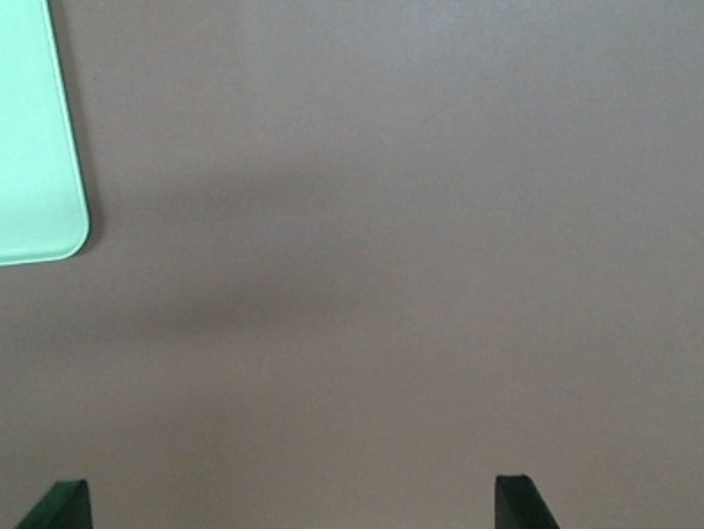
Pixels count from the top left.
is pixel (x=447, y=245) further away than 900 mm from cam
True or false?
False
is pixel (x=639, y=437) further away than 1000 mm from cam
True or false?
False
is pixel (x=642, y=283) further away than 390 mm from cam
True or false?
True
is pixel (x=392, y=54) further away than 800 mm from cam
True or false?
False
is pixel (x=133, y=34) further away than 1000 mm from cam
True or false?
False
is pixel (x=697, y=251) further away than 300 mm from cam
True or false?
True
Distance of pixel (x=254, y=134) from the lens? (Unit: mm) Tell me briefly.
Estimated at 592 mm.
